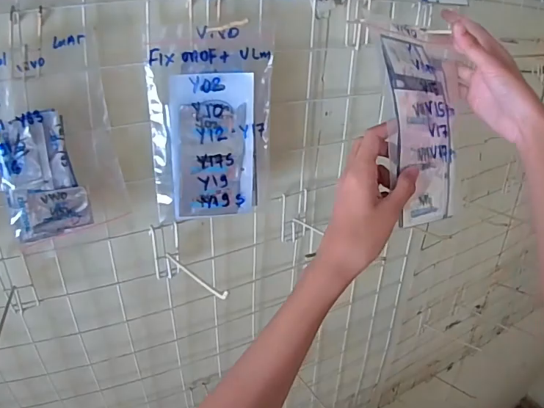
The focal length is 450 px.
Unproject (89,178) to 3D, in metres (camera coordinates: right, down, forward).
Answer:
(-0.176, -0.022, 0.409)

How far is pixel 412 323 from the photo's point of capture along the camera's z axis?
0.854 m

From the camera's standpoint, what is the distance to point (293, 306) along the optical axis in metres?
0.333

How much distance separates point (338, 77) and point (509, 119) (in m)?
0.216

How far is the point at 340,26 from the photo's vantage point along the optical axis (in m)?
0.474

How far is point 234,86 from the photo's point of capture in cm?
41.5

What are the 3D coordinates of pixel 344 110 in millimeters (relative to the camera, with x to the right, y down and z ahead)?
(88, -113, 536)

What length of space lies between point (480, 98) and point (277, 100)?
0.707 ft

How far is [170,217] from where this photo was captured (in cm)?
47.0

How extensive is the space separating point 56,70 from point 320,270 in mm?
279

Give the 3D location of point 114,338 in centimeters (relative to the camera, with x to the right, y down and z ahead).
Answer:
(-20.3, 17.5, 54.0)

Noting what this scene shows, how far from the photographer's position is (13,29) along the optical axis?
1.040ft

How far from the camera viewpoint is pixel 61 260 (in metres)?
0.431

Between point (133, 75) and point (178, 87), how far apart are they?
44 millimetres

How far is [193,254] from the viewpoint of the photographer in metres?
0.530

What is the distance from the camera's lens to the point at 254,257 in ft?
1.861
